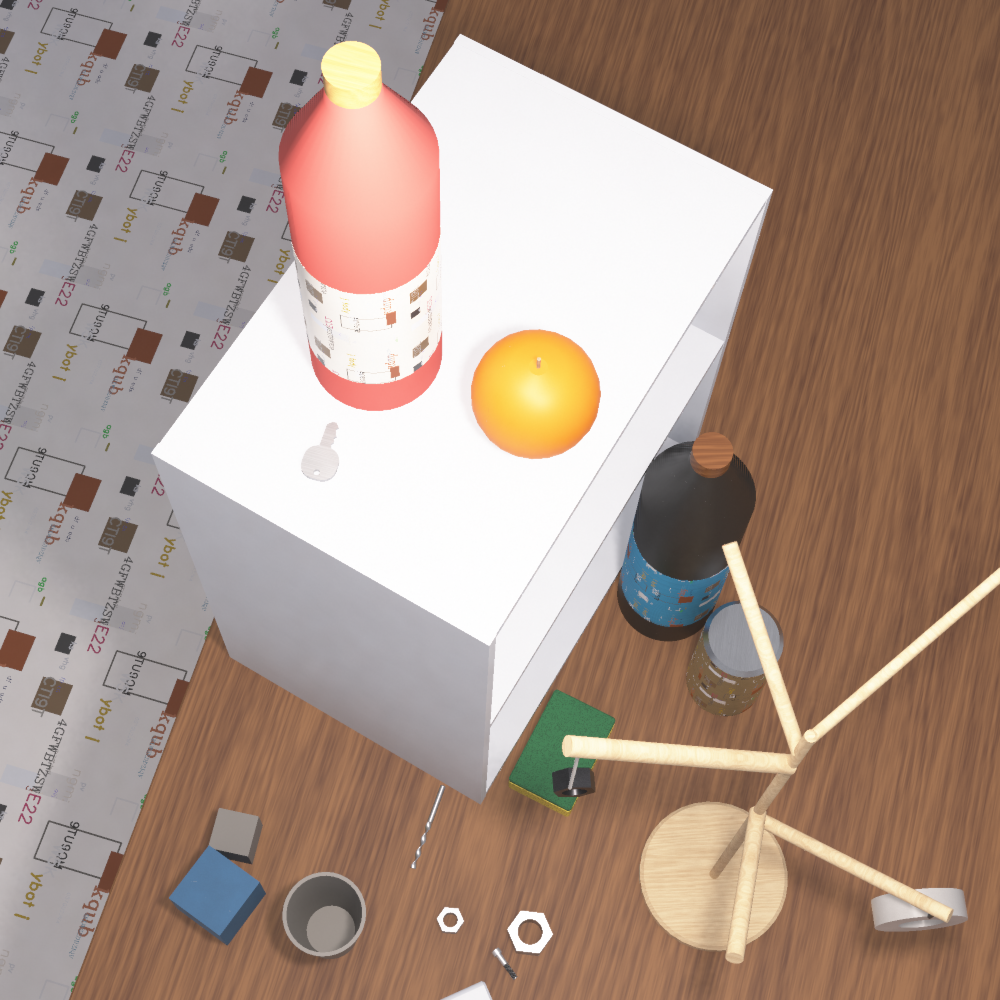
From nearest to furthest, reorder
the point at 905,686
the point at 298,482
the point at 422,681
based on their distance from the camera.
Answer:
the point at 298,482 < the point at 422,681 < the point at 905,686

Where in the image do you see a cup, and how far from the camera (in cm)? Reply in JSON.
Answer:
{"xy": [324, 915], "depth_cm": 145.4}

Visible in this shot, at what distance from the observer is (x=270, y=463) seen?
114.4 centimetres

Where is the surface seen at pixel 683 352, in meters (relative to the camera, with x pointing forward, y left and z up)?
(1.421, -0.148, 0.119)

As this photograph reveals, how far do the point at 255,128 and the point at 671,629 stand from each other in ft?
4.57

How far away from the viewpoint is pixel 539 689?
5.017ft

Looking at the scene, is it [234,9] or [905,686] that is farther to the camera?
[234,9]

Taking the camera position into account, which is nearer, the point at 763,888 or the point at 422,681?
the point at 422,681

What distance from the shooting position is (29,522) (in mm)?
2383

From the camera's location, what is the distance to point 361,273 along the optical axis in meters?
0.99

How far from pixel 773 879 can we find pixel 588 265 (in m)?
0.57

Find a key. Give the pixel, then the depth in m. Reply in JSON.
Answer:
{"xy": [322, 457], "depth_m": 1.143}

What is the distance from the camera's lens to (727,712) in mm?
1517

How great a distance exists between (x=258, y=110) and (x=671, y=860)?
1.56m

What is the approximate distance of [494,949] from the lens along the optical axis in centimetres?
144.4

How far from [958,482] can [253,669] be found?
664mm

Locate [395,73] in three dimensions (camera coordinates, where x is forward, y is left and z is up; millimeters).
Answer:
(2681, 159, 649)

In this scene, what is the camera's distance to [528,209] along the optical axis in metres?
1.22

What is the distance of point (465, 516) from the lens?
1133 millimetres
